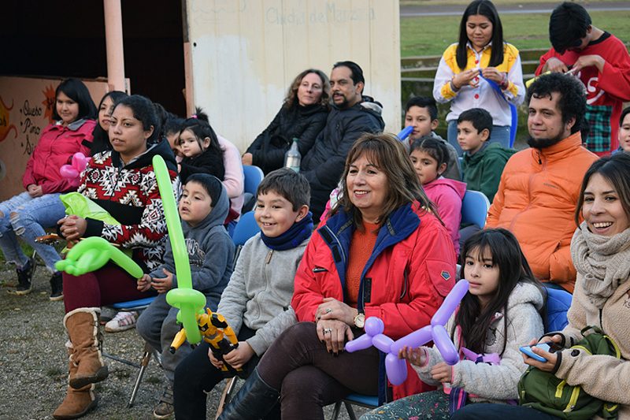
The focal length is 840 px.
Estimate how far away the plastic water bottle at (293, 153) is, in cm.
580.1
